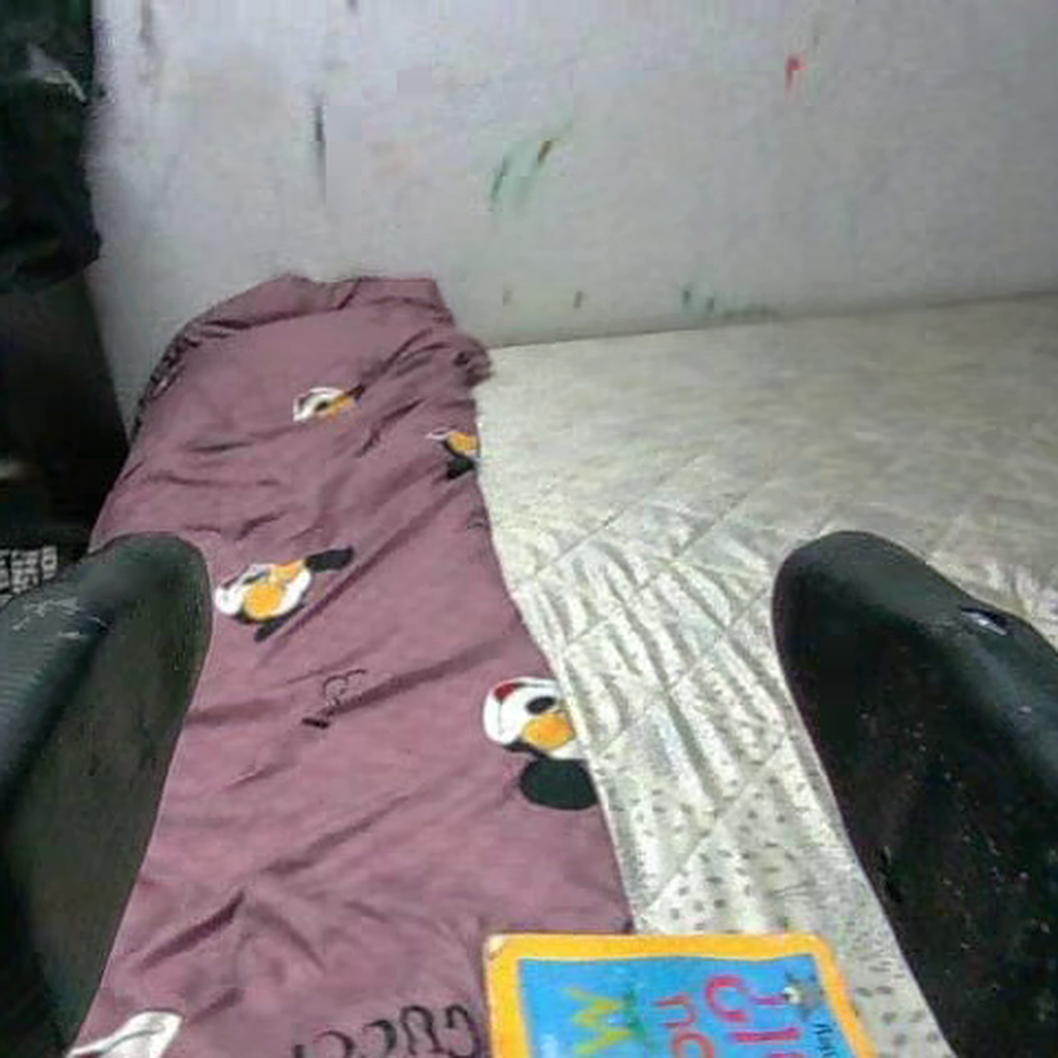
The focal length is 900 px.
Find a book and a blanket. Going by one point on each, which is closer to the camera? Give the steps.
Book: at (675, 999), depth ≈ 43.1 cm
Blanket: at (347, 730), depth ≈ 62.5 cm
Comparison: 43.1 < 62.5
Closer: book
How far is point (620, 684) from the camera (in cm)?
67.7
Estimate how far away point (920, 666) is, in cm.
7.2
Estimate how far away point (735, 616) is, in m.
0.738
